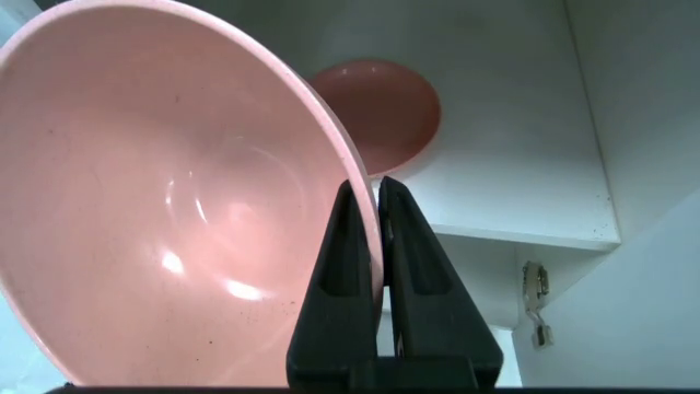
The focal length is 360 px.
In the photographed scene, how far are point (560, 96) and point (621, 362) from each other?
0.250 meters

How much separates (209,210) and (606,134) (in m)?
0.342

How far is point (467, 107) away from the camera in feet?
1.222

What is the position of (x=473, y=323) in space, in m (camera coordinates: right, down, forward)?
(0.025, 0.025, 0.070)

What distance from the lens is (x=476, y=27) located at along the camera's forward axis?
0.428 m

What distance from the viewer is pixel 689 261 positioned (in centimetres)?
21.6

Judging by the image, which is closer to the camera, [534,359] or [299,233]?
[299,233]

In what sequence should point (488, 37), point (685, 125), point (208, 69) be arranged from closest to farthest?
point (208, 69) → point (685, 125) → point (488, 37)

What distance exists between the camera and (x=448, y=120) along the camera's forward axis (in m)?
0.368

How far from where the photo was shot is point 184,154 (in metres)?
0.162

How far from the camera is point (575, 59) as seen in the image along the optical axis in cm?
38.0

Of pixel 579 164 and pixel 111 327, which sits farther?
pixel 579 164

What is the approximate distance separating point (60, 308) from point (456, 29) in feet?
1.515

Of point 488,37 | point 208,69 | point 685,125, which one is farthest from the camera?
point 488,37

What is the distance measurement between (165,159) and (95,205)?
3.5 cm

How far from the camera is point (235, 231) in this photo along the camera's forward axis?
0.549 feet

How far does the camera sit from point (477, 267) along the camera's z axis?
0.564 m

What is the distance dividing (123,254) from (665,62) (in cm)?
36.0

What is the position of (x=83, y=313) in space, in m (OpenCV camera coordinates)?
(-0.110, 0.048, 0.146)

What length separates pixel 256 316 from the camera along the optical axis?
0.162 metres

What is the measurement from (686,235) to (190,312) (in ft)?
0.960

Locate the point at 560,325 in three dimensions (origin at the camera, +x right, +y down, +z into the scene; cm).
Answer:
(23.6, 14.0, 38.7)

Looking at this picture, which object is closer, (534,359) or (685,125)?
(685,125)
